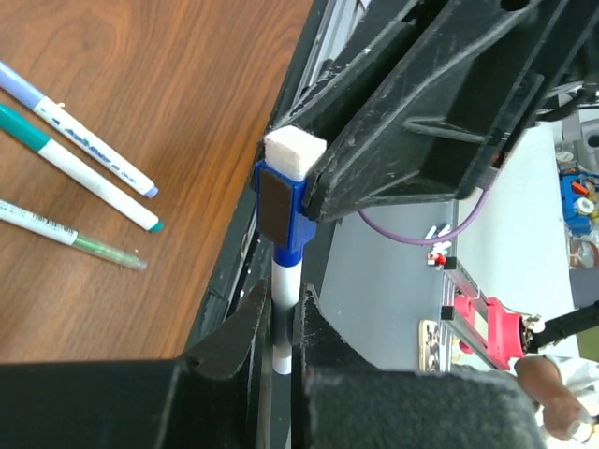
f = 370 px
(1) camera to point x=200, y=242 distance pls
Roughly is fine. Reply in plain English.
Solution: Close to 32 cm.
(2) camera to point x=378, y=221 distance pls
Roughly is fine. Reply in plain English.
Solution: Close to 58 cm.
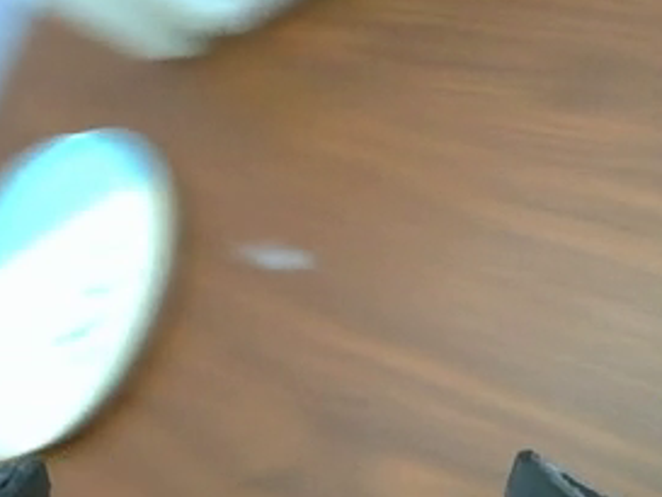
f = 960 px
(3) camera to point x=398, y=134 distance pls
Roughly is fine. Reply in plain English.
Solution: Close to 46 cm.
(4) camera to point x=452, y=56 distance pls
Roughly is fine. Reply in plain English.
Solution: Close to 46 cm.
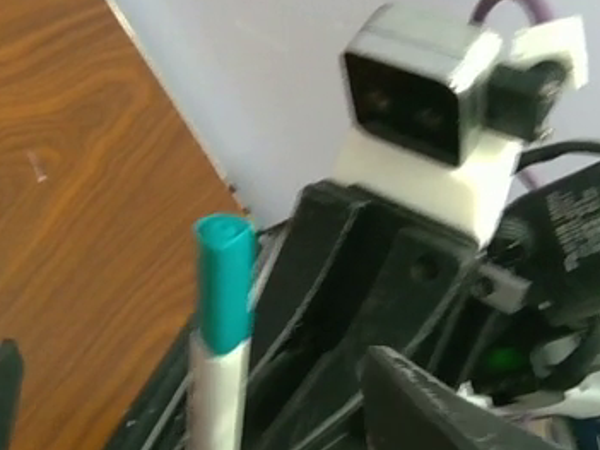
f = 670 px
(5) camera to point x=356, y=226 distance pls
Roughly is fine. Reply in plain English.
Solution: Close to 22 cm.
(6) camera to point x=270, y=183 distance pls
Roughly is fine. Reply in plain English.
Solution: Close to 76 cm.
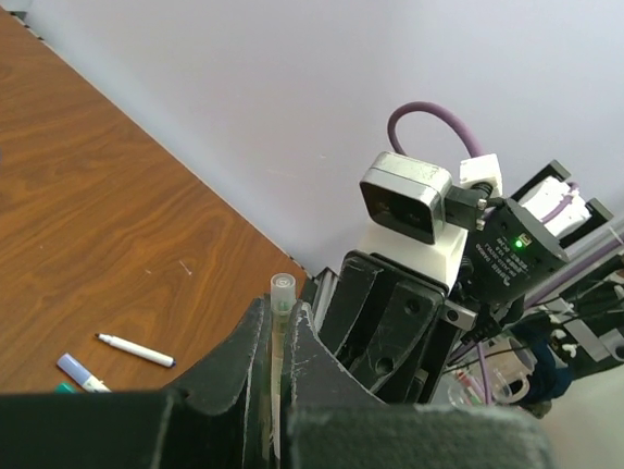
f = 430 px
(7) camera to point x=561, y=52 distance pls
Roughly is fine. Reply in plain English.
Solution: Close to 63 cm.
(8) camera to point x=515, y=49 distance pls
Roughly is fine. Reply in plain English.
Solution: Close to 64 cm.
